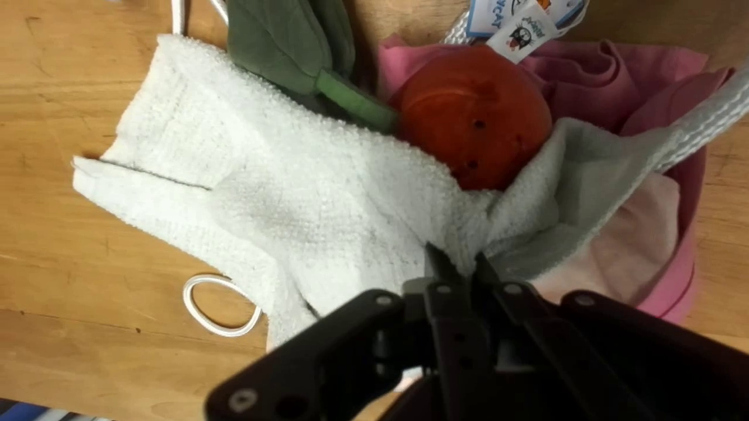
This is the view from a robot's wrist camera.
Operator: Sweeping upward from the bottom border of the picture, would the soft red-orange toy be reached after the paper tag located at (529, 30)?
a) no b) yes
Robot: a
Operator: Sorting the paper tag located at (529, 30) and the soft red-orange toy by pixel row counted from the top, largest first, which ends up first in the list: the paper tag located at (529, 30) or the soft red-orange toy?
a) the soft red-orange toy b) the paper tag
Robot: a
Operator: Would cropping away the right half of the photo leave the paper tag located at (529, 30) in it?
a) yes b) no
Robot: b
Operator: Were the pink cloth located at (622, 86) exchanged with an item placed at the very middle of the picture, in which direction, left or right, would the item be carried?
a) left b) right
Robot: b
